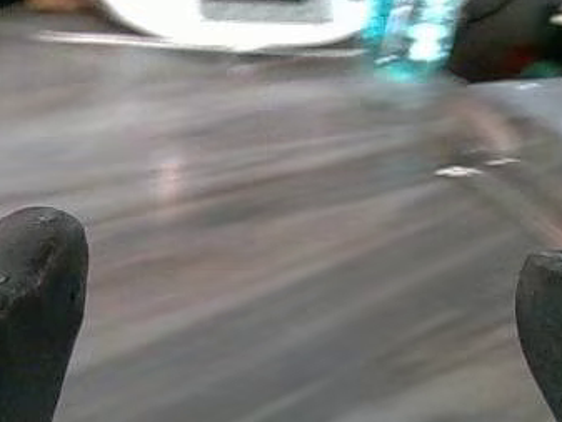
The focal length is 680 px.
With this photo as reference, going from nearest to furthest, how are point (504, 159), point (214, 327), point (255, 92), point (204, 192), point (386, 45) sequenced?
1. point (214, 327)
2. point (204, 192)
3. point (504, 159)
4. point (255, 92)
5. point (386, 45)

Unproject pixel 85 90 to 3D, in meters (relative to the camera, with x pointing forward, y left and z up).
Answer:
(0.456, 0.134, 0.082)

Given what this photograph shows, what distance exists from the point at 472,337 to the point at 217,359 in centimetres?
10.3

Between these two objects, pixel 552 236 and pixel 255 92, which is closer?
pixel 552 236

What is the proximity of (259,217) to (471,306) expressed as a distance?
10.7 centimetres

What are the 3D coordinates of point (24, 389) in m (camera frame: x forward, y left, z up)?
(0.076, 0.029, -0.020)

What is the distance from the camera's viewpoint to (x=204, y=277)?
0.280m

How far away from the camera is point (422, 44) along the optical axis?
0.570m

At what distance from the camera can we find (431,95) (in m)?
0.545

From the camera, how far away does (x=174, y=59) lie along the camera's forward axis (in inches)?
21.39

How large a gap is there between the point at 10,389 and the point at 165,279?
0.204m

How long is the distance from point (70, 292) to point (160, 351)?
150 mm

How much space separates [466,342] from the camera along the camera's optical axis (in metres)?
0.266

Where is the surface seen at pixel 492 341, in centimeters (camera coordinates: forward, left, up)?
(26.9, -8.3, -5.1)

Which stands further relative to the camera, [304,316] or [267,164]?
[267,164]

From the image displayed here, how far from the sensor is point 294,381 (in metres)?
0.234

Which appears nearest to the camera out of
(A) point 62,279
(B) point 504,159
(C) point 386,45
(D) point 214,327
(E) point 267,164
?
(A) point 62,279

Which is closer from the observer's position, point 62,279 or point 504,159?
point 62,279

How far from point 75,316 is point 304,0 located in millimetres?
516

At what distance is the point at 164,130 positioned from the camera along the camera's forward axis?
41.1cm

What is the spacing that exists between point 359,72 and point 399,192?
0.230 metres

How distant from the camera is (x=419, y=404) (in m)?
0.232

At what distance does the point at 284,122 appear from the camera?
450 mm
